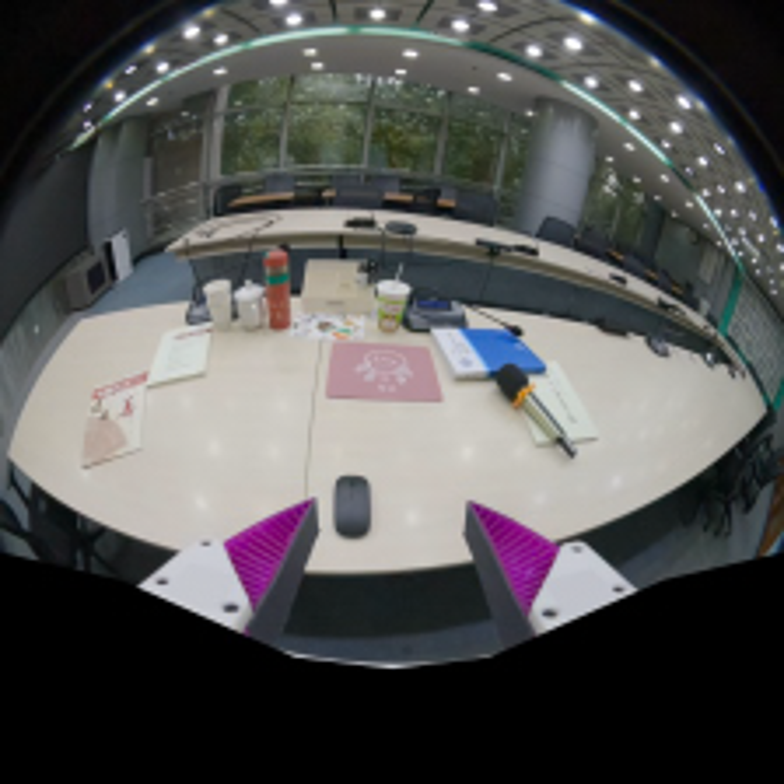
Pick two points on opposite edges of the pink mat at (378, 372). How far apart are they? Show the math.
Actual size ≈ 25.5 cm
Endpoints: (330, 372), (435, 372)
Size in pixels = 435 − 330 = 105 px
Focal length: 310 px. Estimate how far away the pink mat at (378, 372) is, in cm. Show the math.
Depth = focal length × actual size / size in pixels = 310 × 25.5 / 105 = 75.3 cm
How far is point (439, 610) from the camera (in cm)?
114.0
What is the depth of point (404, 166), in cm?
418.7
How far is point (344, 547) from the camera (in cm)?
41.9
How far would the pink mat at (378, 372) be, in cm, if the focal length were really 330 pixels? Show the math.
Depth = focal length × actual size / size in pixels = 330 × 25.5 / 105 = 80.1 cm
